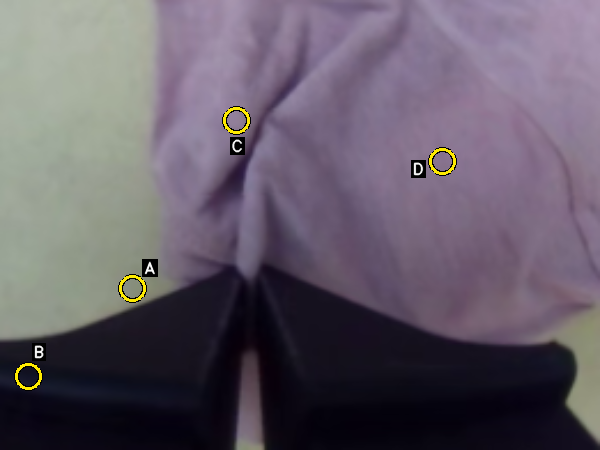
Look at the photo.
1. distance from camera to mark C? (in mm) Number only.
118
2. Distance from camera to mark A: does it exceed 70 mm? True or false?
true
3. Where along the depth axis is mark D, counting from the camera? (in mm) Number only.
130
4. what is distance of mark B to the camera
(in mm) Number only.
37
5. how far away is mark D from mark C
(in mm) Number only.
61
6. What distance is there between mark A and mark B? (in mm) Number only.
101
